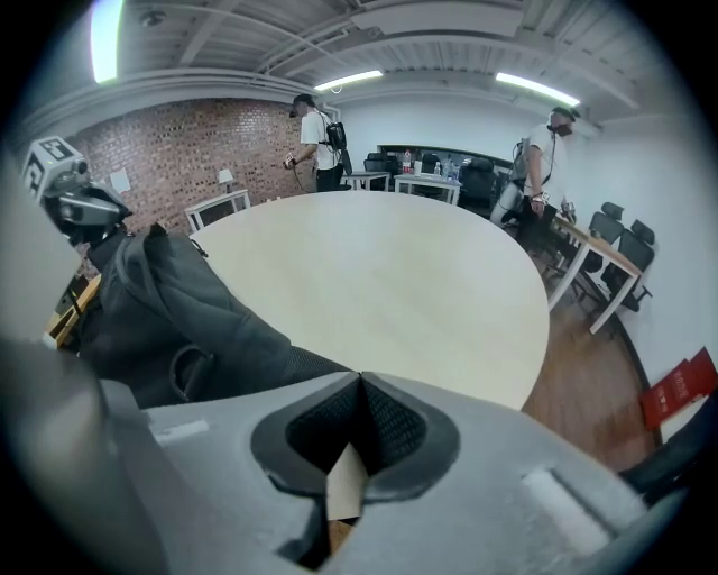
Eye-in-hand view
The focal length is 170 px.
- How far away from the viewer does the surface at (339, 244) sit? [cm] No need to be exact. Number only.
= 30
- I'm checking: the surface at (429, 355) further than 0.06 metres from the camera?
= Yes
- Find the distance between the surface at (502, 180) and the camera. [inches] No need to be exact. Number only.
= 107
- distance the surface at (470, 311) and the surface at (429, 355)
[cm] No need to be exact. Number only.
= 8
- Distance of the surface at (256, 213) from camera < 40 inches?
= Yes
